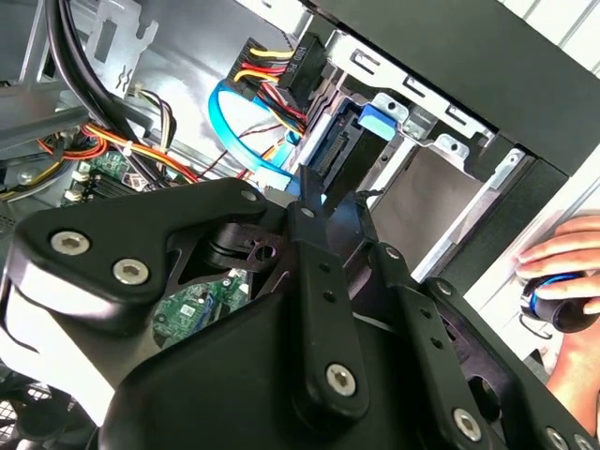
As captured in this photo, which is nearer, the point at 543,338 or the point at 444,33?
the point at 444,33

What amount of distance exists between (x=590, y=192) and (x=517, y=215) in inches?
10.07

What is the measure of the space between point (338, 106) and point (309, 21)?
0.144ft

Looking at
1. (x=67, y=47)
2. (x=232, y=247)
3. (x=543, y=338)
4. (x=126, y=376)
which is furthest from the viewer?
(x=543, y=338)

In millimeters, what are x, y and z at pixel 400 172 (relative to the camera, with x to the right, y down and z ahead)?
(90, -44, 327)

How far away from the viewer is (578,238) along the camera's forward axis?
0.338m

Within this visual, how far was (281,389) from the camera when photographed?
0.066m

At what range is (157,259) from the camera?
7.4cm

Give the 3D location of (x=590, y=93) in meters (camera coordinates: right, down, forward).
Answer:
(0.117, -0.052, 0.147)

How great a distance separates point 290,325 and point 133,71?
23.5 centimetres

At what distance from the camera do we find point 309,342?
0.226 feet

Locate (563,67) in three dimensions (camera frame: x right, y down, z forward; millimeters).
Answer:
(104, -61, 143)

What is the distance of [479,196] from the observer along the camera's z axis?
172 millimetres

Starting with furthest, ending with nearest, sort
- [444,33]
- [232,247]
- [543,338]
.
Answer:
[543,338]
[444,33]
[232,247]

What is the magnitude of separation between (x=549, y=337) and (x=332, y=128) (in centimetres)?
40.1

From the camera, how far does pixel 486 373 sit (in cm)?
9.7

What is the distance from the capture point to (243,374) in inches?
2.56

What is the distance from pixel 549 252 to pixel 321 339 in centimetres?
36.8

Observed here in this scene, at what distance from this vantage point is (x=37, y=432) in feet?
1.014

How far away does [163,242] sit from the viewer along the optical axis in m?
0.079

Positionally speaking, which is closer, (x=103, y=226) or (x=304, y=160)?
(x=103, y=226)

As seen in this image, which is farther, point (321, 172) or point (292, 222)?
point (321, 172)

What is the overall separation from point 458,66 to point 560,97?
1.75 inches
